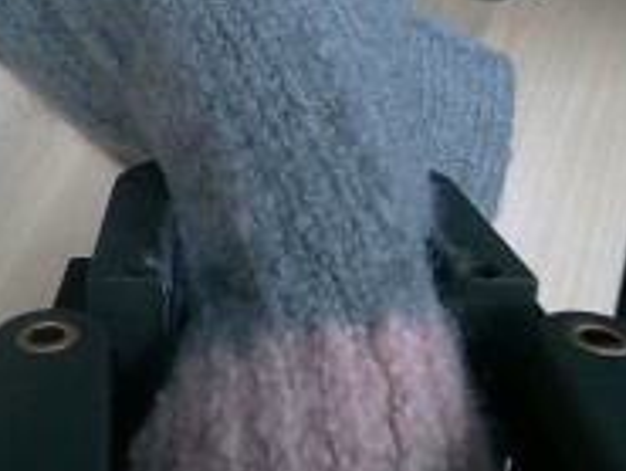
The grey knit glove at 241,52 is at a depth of 0.085 m.
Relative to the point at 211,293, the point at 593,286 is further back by 0.188 m.
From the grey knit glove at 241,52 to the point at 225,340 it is 0.033 m.
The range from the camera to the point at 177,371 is 0.079 m.
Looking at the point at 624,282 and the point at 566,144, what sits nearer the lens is the point at 566,144.
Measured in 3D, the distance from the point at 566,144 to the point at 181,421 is 0.240 m.
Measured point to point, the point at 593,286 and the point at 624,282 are 0.106 m apart.
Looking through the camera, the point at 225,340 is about 0.079 m away.
